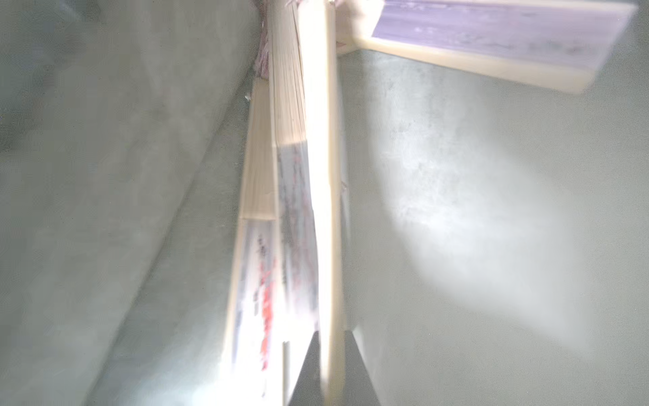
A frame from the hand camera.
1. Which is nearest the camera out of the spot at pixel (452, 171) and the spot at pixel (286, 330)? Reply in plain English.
Between the spot at pixel (452, 171) and the spot at pixel (286, 330), the one closer to the camera is the spot at pixel (452, 171).
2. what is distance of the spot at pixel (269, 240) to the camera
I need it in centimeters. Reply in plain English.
Looking through the camera, the spot at pixel (269, 240) is about 12.5 centimeters away.
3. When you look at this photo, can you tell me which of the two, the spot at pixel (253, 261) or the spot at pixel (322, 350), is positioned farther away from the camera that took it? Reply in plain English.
Of the spot at pixel (253, 261) and the spot at pixel (322, 350), the more distant from the viewpoint is the spot at pixel (253, 261).
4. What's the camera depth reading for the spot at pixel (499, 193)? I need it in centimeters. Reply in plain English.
The photo places the spot at pixel (499, 193) at a depth of 7.4 centimeters.
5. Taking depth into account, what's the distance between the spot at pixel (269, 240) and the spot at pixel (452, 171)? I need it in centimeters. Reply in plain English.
In the real scene, the spot at pixel (269, 240) and the spot at pixel (452, 171) are separated by 9.2 centimeters, point to point.
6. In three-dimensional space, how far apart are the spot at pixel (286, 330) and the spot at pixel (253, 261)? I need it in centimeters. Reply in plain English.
A string stretched from the spot at pixel (286, 330) to the spot at pixel (253, 261) would measure 3.8 centimeters.
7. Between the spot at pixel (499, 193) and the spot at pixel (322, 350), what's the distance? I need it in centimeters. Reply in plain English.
A straight line from the spot at pixel (499, 193) to the spot at pixel (322, 350) would be 7.3 centimeters long.
